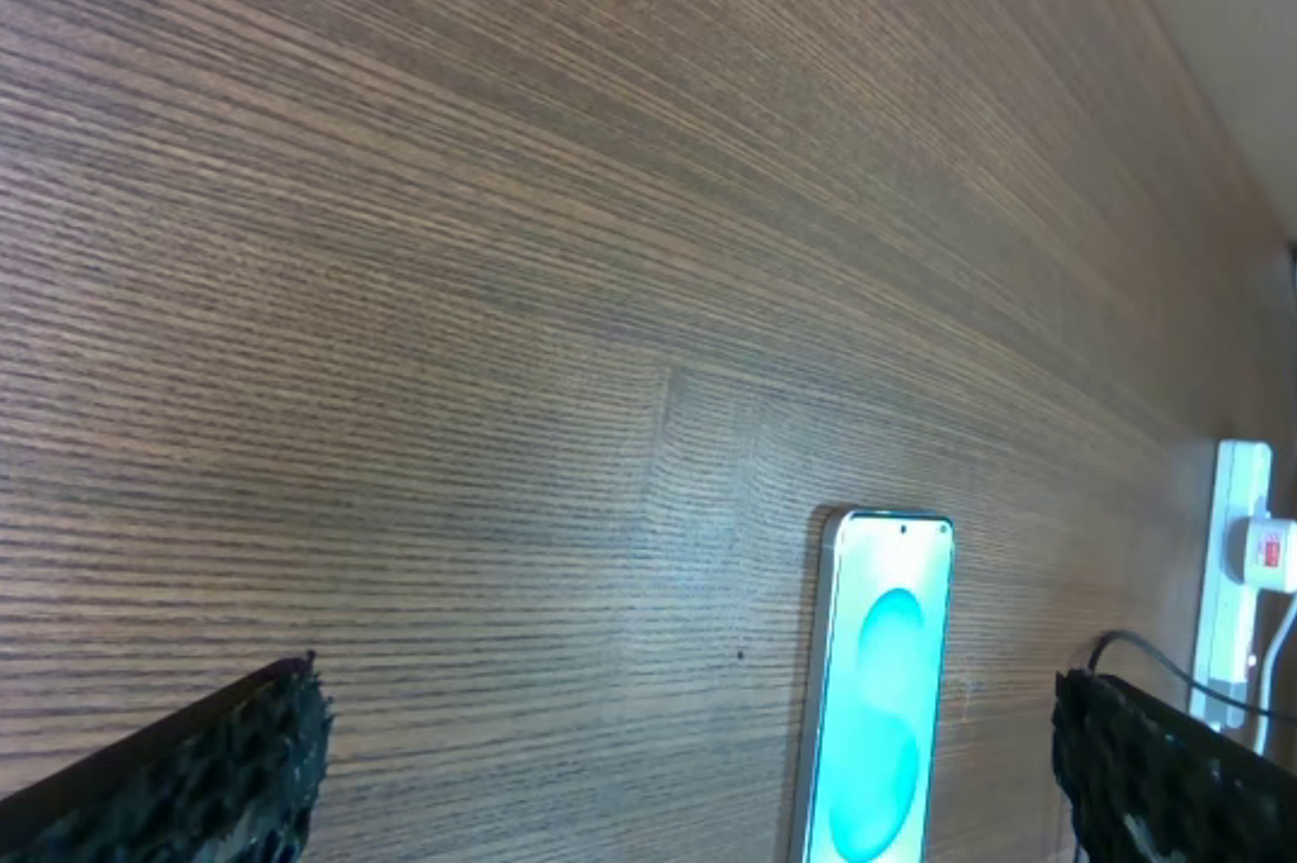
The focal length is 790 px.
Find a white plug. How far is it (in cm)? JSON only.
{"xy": [1278, 565], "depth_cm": 51.8}
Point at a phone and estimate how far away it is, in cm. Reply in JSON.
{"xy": [888, 548], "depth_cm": 26.5}
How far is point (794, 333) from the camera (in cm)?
24.0
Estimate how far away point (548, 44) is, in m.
0.179
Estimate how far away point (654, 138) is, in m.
0.200
